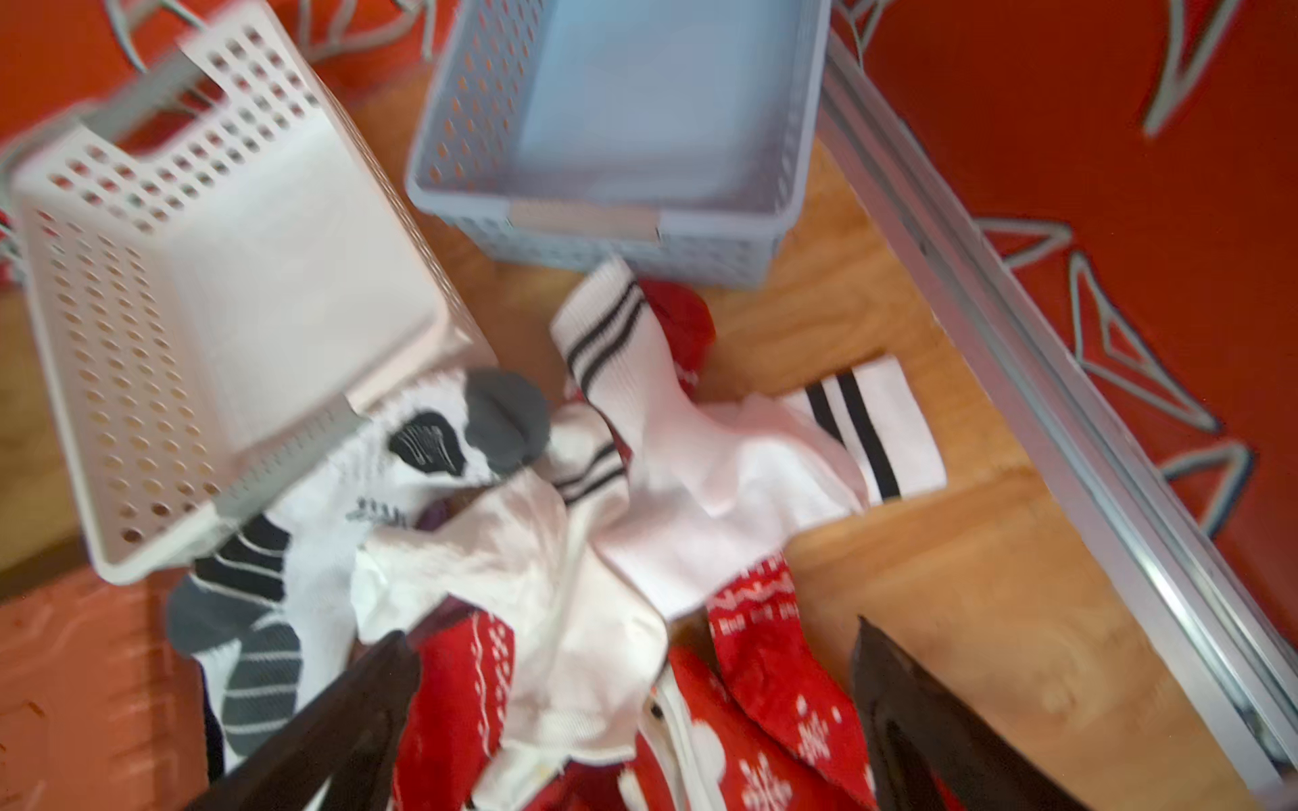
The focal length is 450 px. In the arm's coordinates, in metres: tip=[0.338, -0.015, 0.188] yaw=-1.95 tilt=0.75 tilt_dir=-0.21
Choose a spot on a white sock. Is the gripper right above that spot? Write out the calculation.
White sock: at (741, 480)
Going straight down, the gripper lands at: (680, 585)
Error right in the image: about 0.033 m
Error up in the image: about 0.050 m
Image right, in the arm's axes = (cos(yaw), sin(yaw)) = (cos(-1.95), sin(-1.95)) = (-0.370, -0.929)
Image up, in the arm's axes = (-sin(yaw), cos(yaw)) = (0.929, -0.370)
Move = error right * image right + error up * image up = 0.033 * (-0.370, -0.929) + 0.050 * (0.929, -0.370) = (0.034, -0.049) m
New position = tip + move = (0.338, -0.015) + (0.034, -0.049) = (0.372, -0.064) m
Length of the move = sqrt(0.034^2 + (-0.049)^2) = 0.060 m
Lined up (within 0.02 m)? 0.060 >= 0.02, so no
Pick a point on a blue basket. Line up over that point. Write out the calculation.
Blue basket: at (619, 122)
Going straight down, the gripper lands at: (680, 585)
Error right in the image: about -0.041 m
Error up in the image: about 0.288 m
Image right, in the arm's axes = (cos(yaw), sin(yaw)) = (cos(-1.95), sin(-1.95)) = (-0.370, -0.929)
Image up, in the arm's axes = (-sin(yaw), cos(yaw)) = (0.929, -0.370)
Move = error right * image right + error up * image up = -0.041 * (-0.370, -0.929) + 0.288 * (0.929, -0.370) = (0.283, -0.068) m
New position = tip + move = (0.338, -0.015) + (0.283, -0.068) = (0.621, -0.083) m
Length of the move = sqrt(0.283^2 + (-0.068)^2) = 0.291 m
Lined up before the move (within 0.02 m)? 0.291 >= 0.02, so no
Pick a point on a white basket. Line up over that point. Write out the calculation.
White basket: at (241, 294)
Going straight down, the gripper lands at: (680, 585)
Error right in the image: about -0.334 m
Error up in the image: about 0.184 m
Image right, in the arm's axes = (cos(yaw), sin(yaw)) = (cos(-1.95), sin(-1.95)) = (-0.370, -0.929)
Image up, in the arm's axes = (-sin(yaw), cos(yaw)) = (0.929, -0.370)
Move = error right * image right + error up * image up = -0.334 * (-0.370, -0.929) + 0.184 * (0.929, -0.370) = (0.295, 0.242) m
New position = tip + move = (0.338, -0.015) + (0.295, 0.242) = (0.633, 0.227) m
Length of the move = sqrt(0.295^2 + 0.242^2) = 0.382 m
Lined up before the move (within 0.02 m)? 0.382 >= 0.02, so no
